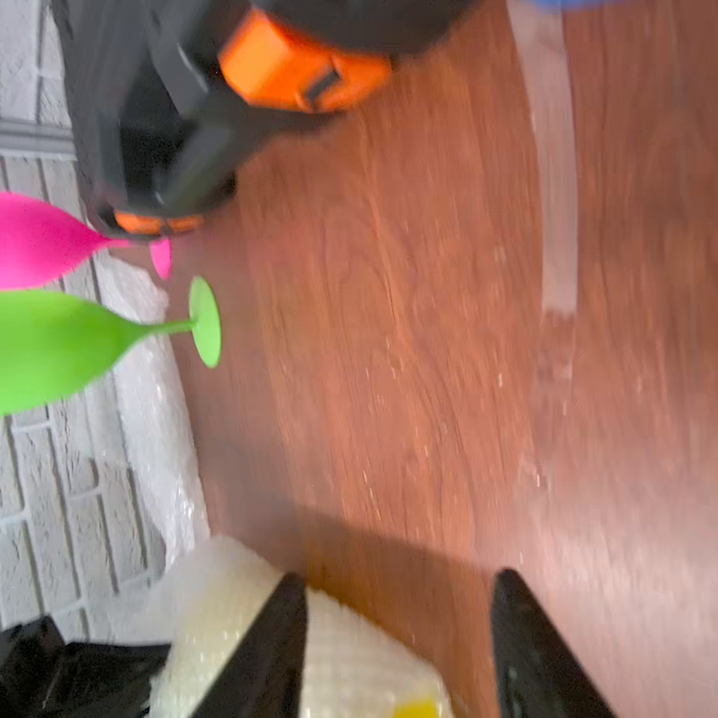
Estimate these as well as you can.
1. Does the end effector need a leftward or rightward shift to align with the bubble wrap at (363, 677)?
Left
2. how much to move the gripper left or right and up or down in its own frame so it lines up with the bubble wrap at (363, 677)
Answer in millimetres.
20 millimetres to the left / 132 millimetres down
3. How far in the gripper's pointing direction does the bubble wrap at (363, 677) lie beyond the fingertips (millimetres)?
60 millimetres
